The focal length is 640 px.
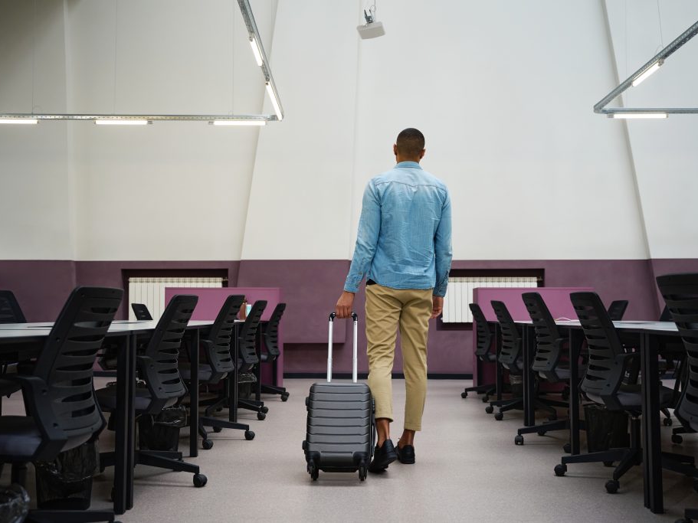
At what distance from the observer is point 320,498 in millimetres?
2838

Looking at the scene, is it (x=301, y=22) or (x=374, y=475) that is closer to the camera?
(x=374, y=475)

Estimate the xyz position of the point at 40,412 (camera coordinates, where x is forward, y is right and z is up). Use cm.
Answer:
(200, -96, -47)

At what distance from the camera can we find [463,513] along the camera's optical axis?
2.65 metres

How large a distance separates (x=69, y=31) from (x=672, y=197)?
8.47m

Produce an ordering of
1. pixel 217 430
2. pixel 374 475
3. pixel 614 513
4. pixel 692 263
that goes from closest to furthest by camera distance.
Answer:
pixel 614 513, pixel 374 475, pixel 217 430, pixel 692 263

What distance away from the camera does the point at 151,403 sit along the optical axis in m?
2.93

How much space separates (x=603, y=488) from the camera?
3047 mm

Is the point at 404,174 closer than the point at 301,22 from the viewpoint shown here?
Yes

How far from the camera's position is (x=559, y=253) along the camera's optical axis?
8581mm

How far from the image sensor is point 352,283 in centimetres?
320

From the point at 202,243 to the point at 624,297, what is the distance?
5672mm

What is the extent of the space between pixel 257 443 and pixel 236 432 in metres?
0.48

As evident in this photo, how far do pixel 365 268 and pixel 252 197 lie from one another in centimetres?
549

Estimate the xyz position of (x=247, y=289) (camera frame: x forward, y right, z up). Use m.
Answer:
(7.31, -1.15, -0.32)

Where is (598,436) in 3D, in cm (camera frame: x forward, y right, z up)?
(364, 141, -99)

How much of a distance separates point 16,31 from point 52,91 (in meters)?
0.99

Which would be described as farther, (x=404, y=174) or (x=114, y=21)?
(x=114, y=21)

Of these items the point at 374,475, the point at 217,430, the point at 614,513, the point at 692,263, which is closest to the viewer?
the point at 614,513

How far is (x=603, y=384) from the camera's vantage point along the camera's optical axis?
3.09 metres

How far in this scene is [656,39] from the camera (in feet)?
27.8

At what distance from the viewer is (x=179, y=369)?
3.95 metres

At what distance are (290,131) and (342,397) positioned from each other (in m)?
5.99
